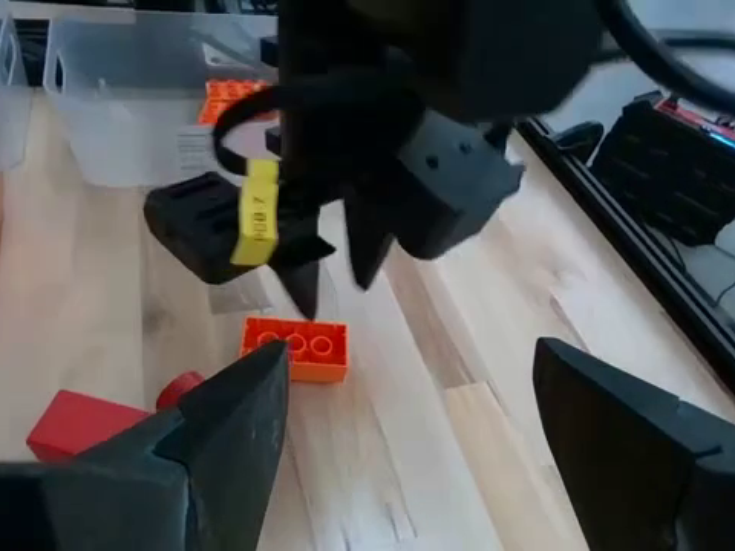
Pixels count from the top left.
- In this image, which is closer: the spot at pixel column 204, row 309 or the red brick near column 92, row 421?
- the red brick near column 92, row 421
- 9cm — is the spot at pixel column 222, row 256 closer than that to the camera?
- no
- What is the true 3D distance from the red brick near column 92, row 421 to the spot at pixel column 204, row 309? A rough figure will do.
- 11cm
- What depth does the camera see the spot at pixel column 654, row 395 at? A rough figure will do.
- 8cm
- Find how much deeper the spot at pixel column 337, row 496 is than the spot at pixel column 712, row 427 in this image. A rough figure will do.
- 20cm
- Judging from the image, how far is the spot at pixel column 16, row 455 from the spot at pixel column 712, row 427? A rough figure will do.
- 30cm
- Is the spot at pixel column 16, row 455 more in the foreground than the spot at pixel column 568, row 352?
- no
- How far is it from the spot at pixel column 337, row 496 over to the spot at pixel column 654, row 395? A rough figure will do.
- 22cm
